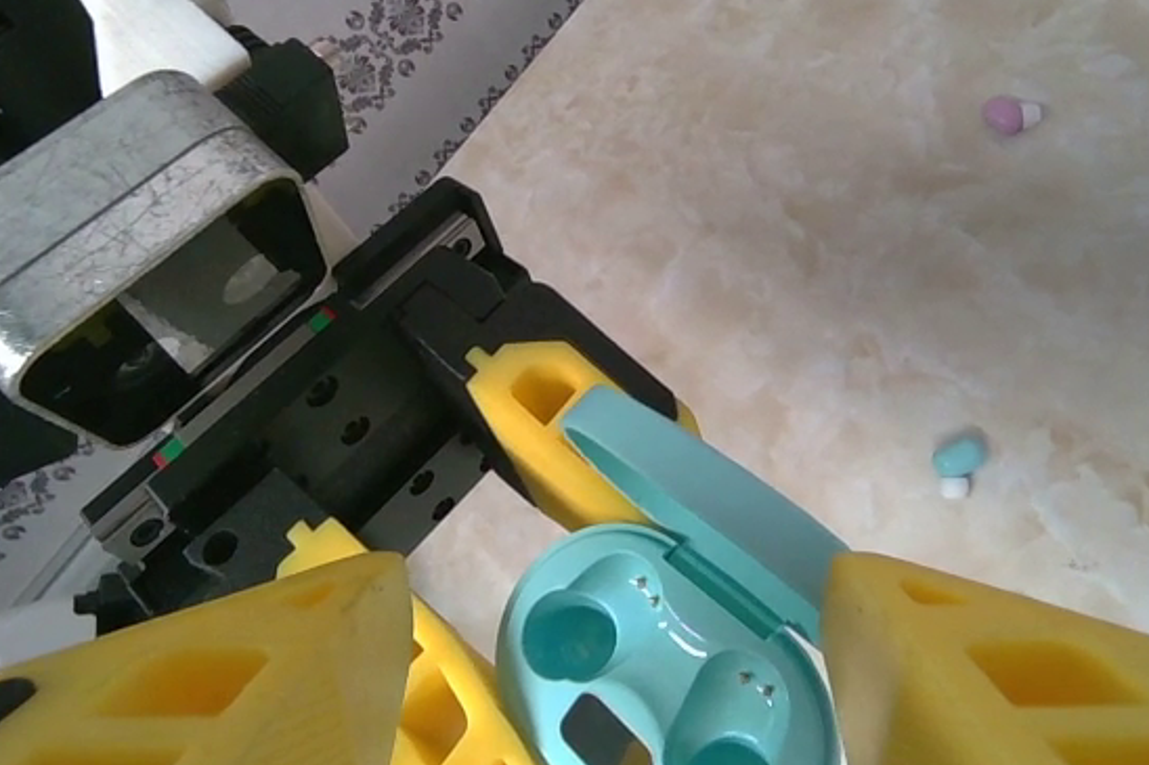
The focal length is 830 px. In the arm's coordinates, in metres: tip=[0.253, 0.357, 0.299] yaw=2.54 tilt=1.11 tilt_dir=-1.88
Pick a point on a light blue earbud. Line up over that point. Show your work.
Light blue earbud: pixel (959, 455)
Spot straight below the gripper: (747, 642)
Offset right in the picture ~ 0.007 m
Offset up in the picture ~ 0.106 m
Picture right, in the arm's axes = (cos(yaw), sin(yaw)) = (cos(2.54), sin(2.54)) = (-0.824, 0.566)
Picture up, in the arm's axes = (-sin(yaw), cos(yaw)) = (-0.566, -0.824)
Move = offset right * picture right + offset up * picture up = 0.007 * (-0.824, 0.566) + 0.106 * (-0.566, -0.824) = (-0.066, -0.083) m
Goal = tip + move = (0.253, 0.357) + (-0.066, -0.083) = (0.187, 0.274) m
Distance to move = sqrt((-0.066)**2 + (-0.083)**2) = 0.106 m
Already lined up (within 0.02 m)? 0.106 >= 0.02, so no
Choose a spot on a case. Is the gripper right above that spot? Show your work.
Case: pixel (678, 671)
Spot straight below the gripper: (747, 642)
Offset right in the picture ~ -0.010 m
Offset up in the picture ~ -0.003 m
Picture right, in the arm's axes = (cos(yaw), sin(yaw)) = (cos(2.54), sin(2.54)) = (-0.824, 0.566)
Picture up, in the arm's axes = (-sin(yaw), cos(yaw)) = (-0.566, -0.824)
Move = offset right * picture right + offset up * picture up = -0.010 * (-0.824, 0.566) + (-0.003) * (-0.566, -0.824) = (0.010, -0.003) m
Goal = tip + move = (0.253, 0.357) + (0.010, -0.003) = (0.263, 0.354) m
Distance to move = sqrt(0.010**2 + (-0.003)**2) = 0.010 m
Lined up (within 0.02 m)? 0.010 < 0.02, so yes
